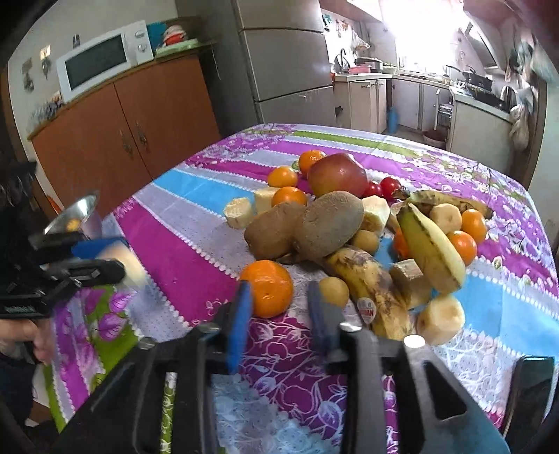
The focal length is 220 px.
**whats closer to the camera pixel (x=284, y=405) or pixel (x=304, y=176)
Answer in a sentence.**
That's pixel (x=284, y=405).

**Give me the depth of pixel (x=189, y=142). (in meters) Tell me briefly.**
Depth: 0.863 meters.

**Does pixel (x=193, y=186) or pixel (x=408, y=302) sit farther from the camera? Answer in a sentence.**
Pixel (x=193, y=186) is more distant.

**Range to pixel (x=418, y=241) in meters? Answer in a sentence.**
It's about 0.098 meters away.

